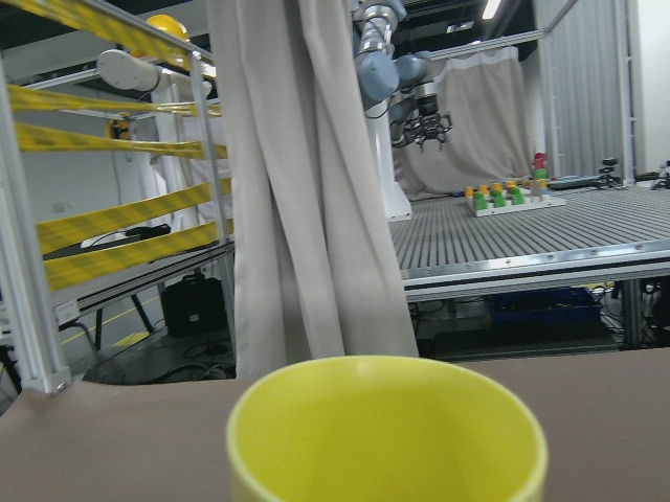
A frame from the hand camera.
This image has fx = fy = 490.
**Question:** Estimate, in the real 3D scene, the distance from the surface at (444,384) to the surface at (309,371). Measure in cm. No need to be exact. Format: JSON
**Answer:** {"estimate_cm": 4}

**Question:** Determine the additional camera distance of the surface at (309,371) over the surface at (254,455). Measure in cm. No need to be exact. Format: JSON
**Answer:** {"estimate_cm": 2}

**Question:** How far away does the surface at (351,384) sit from the point where this was shot (cm)? No need to be exact. Format: JSON
**Answer:** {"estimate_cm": 15}

**Question:** Give me the depth of the surface at (391,423). Measure in cm. No need to be exact. Format: JSON
**Answer:** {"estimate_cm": 15}

**Question:** Guess how far the surface at (418,403) is from the lens. Measure in cm. No need to be exact. Format: JSON
**Answer:** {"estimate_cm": 14}

**Question:** Give me the depth of the surface at (444,384). Measure in cm. No need to be exact. Format: JSON
**Answer:** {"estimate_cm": 14}

**Question:** So how far is the surface at (476,418) from the surface at (418,403) (cm)? No need to be exact. Format: JSON
**Answer:** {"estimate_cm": 2}

**Question:** What's the camera depth reading for the surface at (476,418) (cm)? No need to be exact. Format: JSON
**Answer:** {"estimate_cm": 13}

